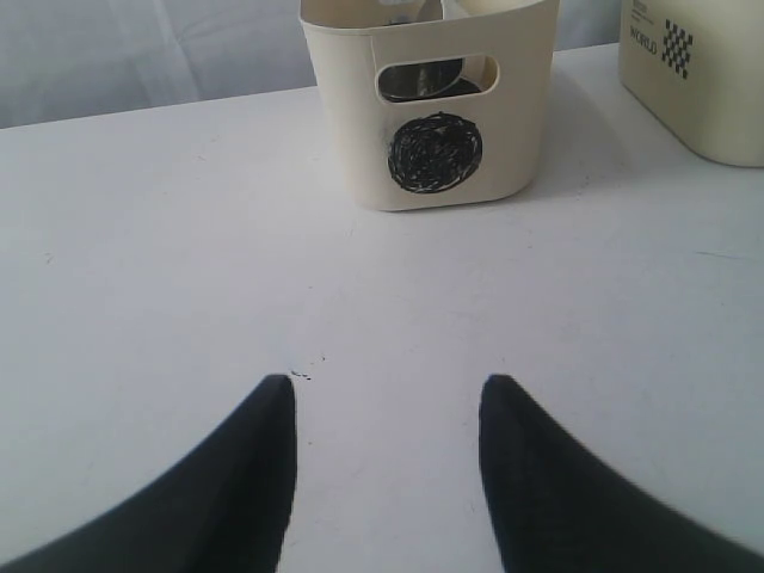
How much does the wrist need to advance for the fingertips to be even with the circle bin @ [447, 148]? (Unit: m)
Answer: 0.286 m
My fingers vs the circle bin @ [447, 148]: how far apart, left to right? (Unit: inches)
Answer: Right: 1.7 in
